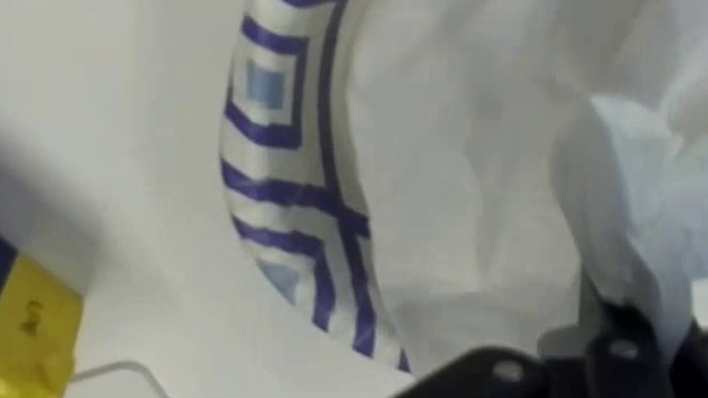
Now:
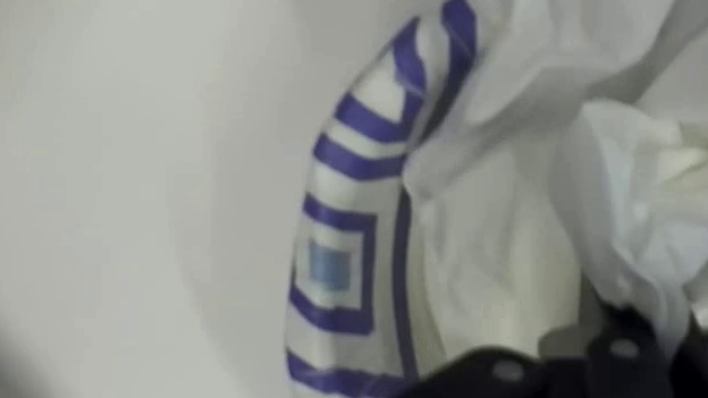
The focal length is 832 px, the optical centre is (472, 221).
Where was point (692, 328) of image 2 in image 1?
on the gripper
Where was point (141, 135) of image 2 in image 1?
out of view
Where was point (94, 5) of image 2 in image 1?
out of view
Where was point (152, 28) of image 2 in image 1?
out of view
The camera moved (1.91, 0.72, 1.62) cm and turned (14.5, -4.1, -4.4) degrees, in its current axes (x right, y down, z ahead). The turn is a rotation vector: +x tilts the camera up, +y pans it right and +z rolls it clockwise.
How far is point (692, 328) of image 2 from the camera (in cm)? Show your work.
Match in image 1: it moves with the camera, so can't triangulate
Depth by eye ~ 13.7 cm
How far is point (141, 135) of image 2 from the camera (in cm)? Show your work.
Match in image 1: out of view, so can't triangulate
Depth by eye ~ 17.6 cm
